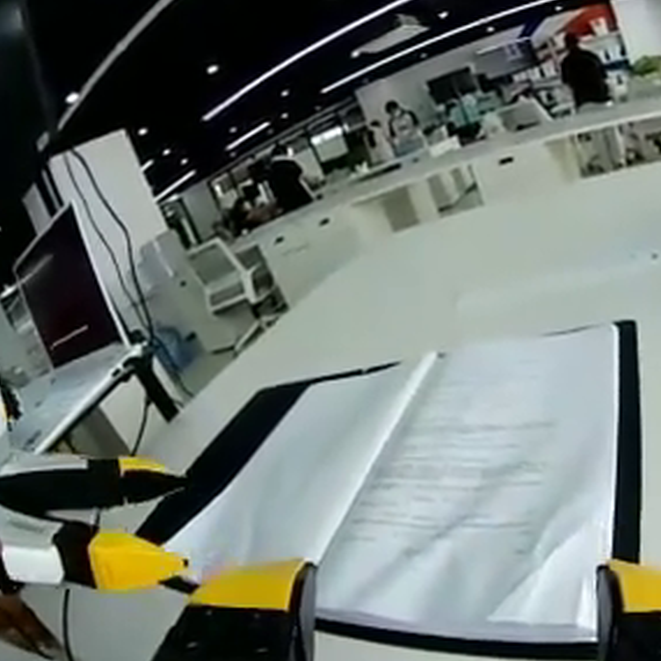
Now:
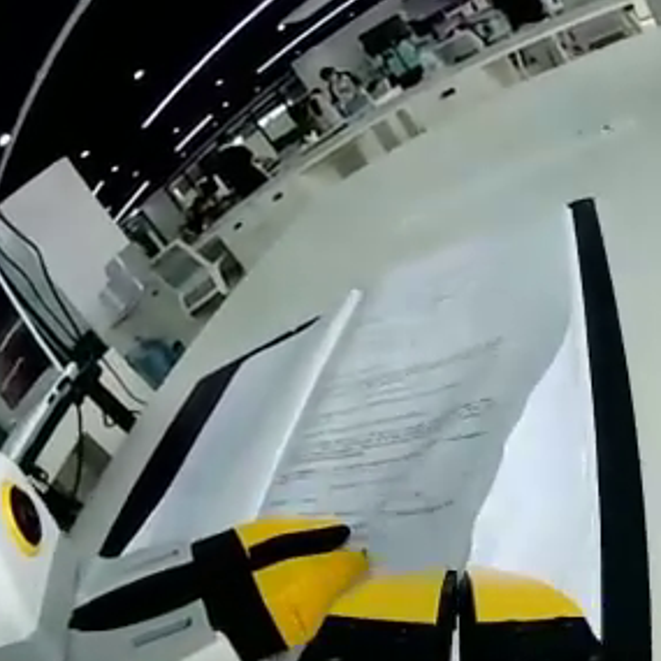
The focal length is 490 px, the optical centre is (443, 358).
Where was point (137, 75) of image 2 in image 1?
[211, 69]
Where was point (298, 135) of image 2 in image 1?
[348, 162]
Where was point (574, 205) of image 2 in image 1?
[619, 324]
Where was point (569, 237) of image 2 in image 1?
[613, 354]
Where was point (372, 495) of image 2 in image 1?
[445, 509]
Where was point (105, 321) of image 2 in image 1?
[126, 297]
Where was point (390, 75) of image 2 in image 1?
[449, 124]
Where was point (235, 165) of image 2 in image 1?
[282, 178]
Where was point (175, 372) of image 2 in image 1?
[223, 374]
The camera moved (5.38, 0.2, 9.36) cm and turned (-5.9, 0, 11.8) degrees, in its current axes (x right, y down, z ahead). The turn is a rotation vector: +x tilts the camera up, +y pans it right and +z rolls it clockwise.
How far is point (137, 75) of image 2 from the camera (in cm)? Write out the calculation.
Same point in image 1: (211, 69)
Lens distortion: too large to triangulate
Depth ≈ 348.7 cm
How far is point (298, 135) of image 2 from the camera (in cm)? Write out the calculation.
Same point in image 1: (348, 162)
Lens distortion: too large to triangulate
Depth ≈ 532.0 cm
